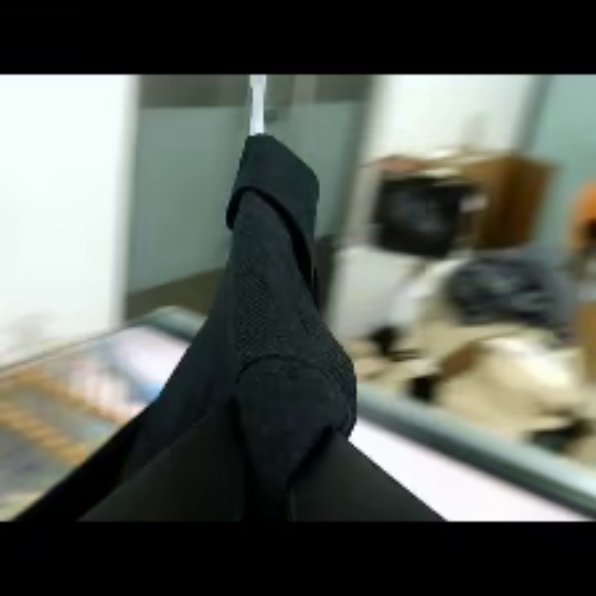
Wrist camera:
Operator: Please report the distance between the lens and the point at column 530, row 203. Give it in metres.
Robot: It's about 3.43 m away.
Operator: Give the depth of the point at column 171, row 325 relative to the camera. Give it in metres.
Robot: Roughly 1.51 m.
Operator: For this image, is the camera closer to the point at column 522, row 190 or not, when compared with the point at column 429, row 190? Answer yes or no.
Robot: No.
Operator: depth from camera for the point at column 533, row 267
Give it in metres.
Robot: I'd estimate 1.74 m.
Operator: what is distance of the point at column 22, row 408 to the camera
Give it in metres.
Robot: Roughly 1.09 m.
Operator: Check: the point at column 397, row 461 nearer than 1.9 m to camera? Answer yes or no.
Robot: Yes.
